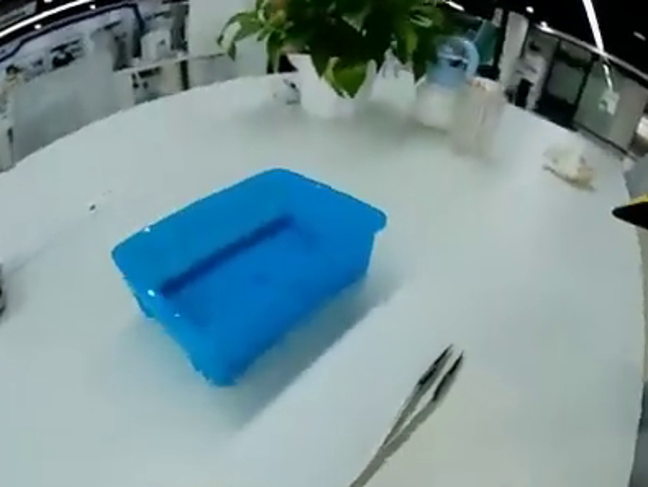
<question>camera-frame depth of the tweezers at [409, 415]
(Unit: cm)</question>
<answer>approximately 18.4 cm</answer>
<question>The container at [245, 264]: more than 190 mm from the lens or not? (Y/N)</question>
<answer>Y</answer>
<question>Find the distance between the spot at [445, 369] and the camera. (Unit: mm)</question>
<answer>approximately 212 mm</answer>
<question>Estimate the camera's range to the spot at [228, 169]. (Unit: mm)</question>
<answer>approximately 433 mm</answer>
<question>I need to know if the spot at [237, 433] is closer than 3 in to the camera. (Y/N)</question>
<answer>N</answer>
